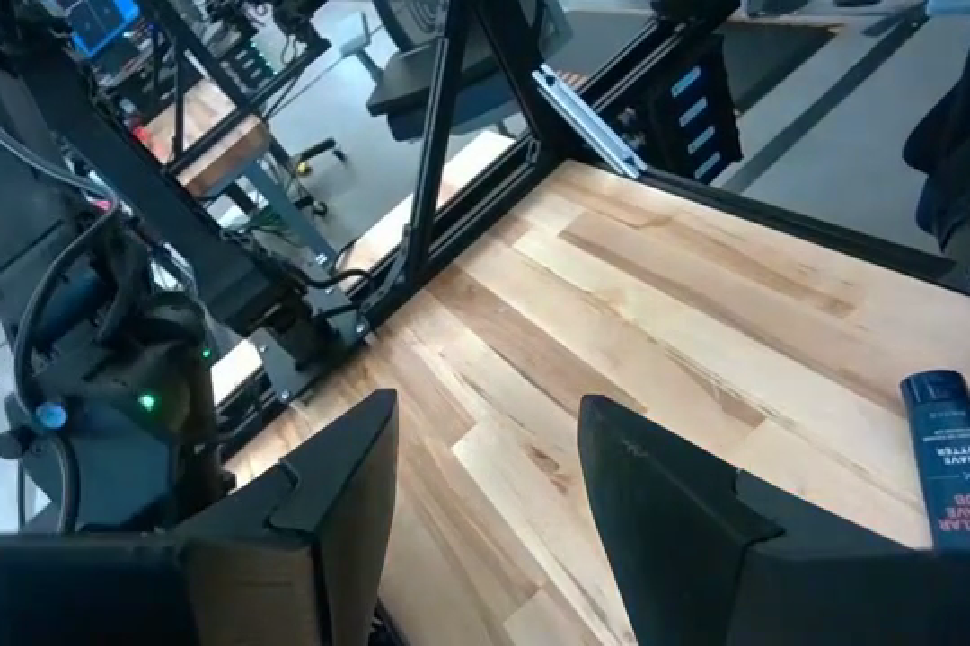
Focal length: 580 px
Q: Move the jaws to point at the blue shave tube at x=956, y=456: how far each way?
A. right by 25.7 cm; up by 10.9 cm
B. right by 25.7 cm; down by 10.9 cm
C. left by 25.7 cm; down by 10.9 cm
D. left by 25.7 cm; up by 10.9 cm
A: B.
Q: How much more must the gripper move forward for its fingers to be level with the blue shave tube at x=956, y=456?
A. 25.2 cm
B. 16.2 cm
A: B.
